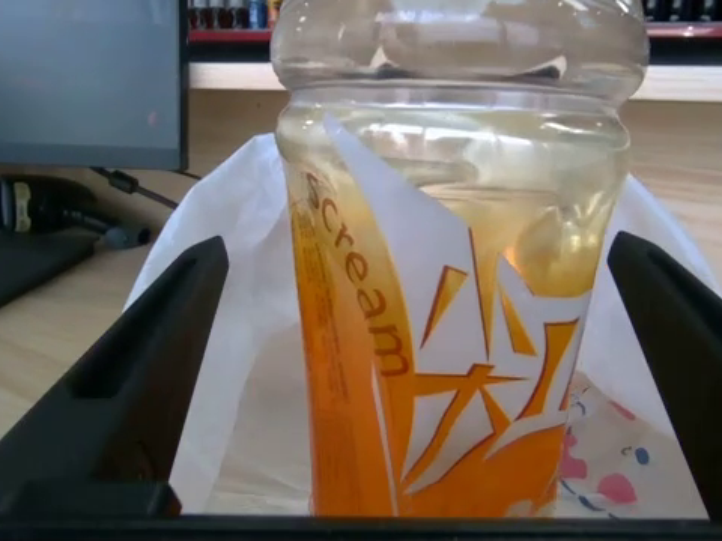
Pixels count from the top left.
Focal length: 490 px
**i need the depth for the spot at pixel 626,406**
22.4 centimeters

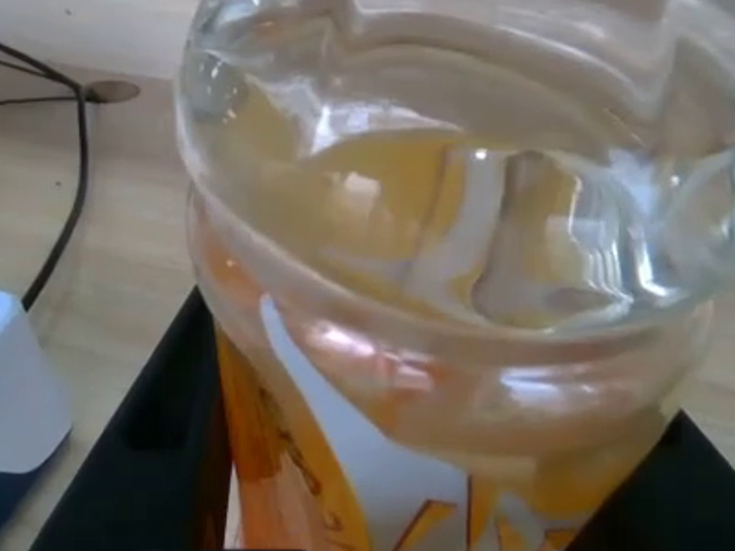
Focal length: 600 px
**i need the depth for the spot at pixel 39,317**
27.2 centimeters

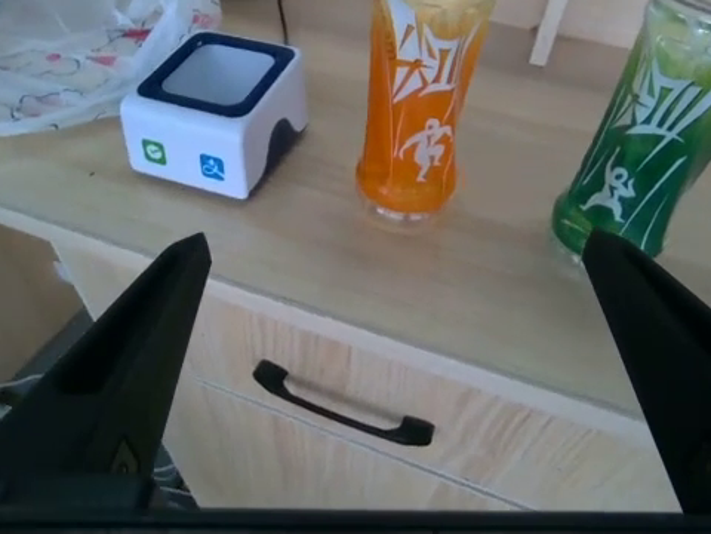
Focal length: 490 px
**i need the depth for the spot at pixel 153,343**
9.1 centimeters

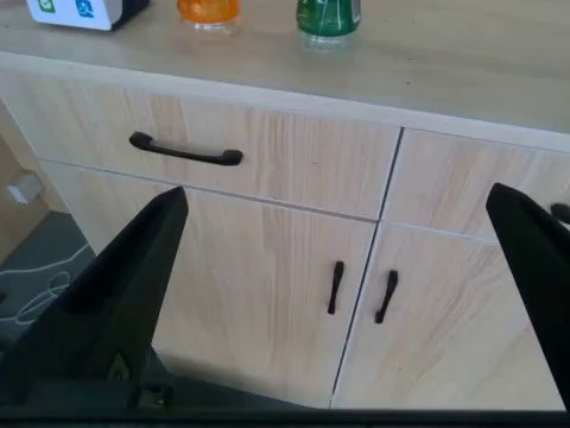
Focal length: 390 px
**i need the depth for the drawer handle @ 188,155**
42.8 centimeters

